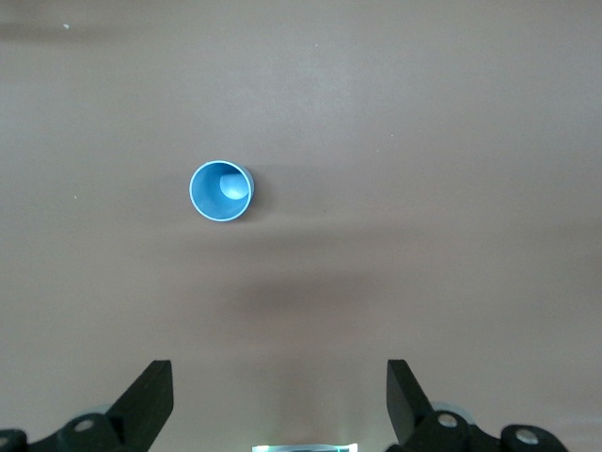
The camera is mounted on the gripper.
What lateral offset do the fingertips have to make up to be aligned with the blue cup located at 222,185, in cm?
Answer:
11.8 centimetres to the left.
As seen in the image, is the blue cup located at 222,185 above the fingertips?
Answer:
Yes.
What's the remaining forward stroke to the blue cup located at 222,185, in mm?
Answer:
417 millimetres.
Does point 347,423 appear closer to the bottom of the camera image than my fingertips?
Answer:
Yes.
